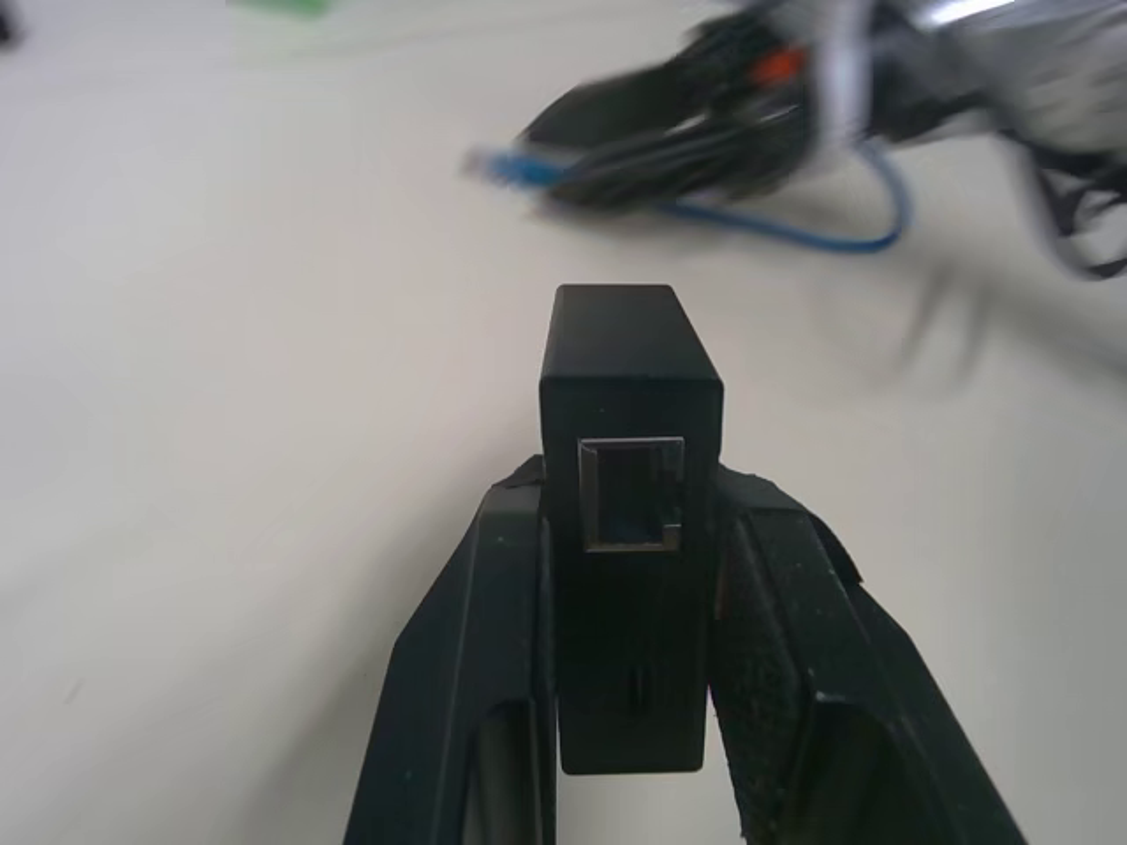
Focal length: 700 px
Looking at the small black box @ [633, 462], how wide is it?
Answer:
Measured across, the small black box @ [633, 462] comes to 0.018 metres.
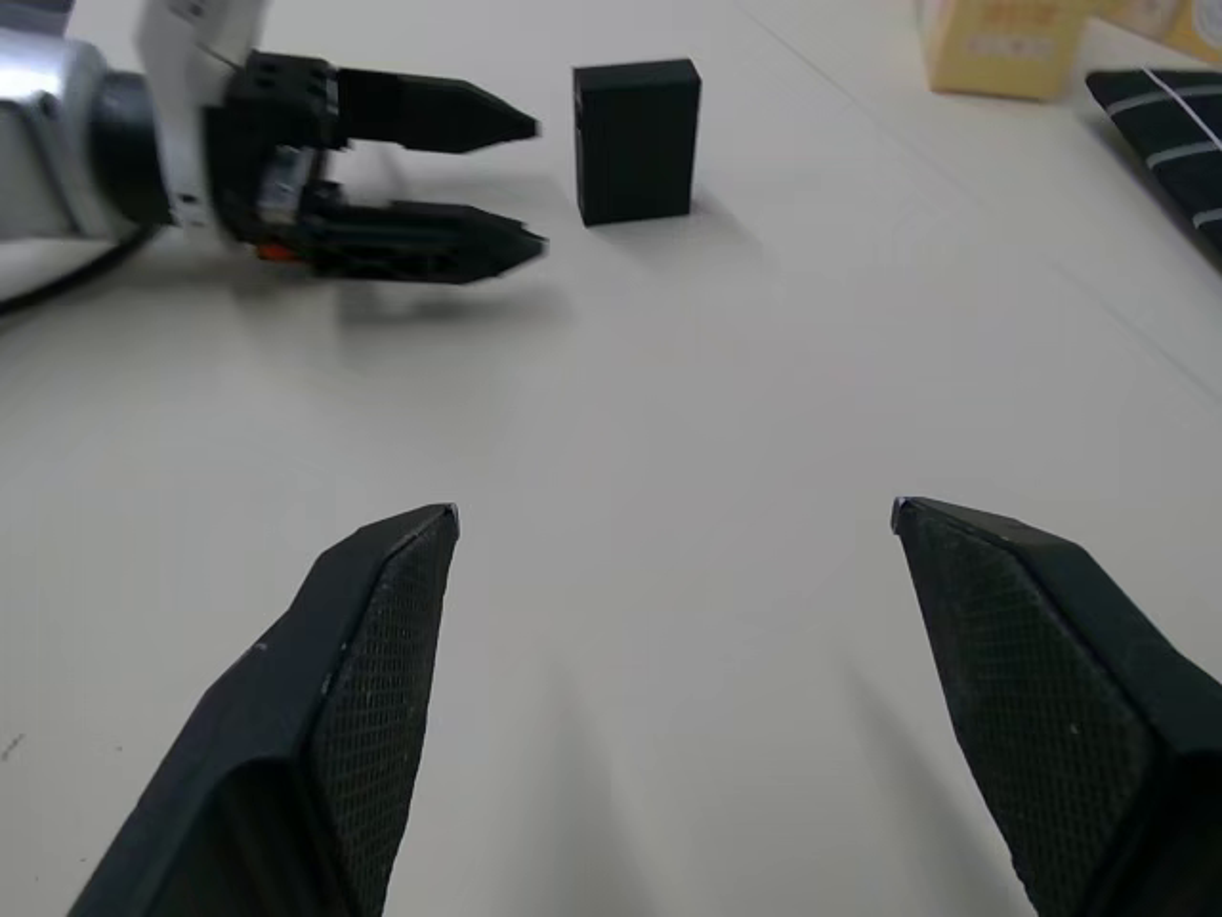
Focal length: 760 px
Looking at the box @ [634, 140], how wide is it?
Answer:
Measured across, the box @ [634, 140] comes to 0.047 metres.
